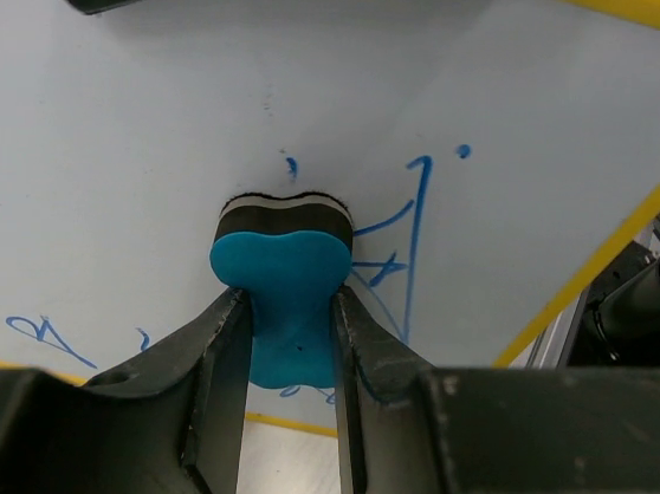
Question: Distance from the blue eraser seen at [284, 298] to the whiteboard seen at [118, 132]?
A: 6.5 centimetres B: 9.4 centimetres
Answer: A: 6.5 centimetres

Question: Give me the depth of point [41, 286].
A: 9.0 centimetres B: 5.0 centimetres C: 16.2 centimetres
Answer: C: 16.2 centimetres

Question: What distance separates the whiteboard seen at [118, 132] from the camera?
A: 5.4 centimetres B: 2.4 centimetres C: 11.8 centimetres D: 26.0 centimetres
Answer: C: 11.8 centimetres

Question: What is the distance between point [500, 284] and point [472, 345], measured point to point?
A: 3.3 centimetres B: 2.2 centimetres
Answer: A: 3.3 centimetres

Question: Give the depth of the blue eraser seen at [284, 298] relative to the camera.
A: 6.5 centimetres B: 13.9 centimetres
Answer: B: 13.9 centimetres

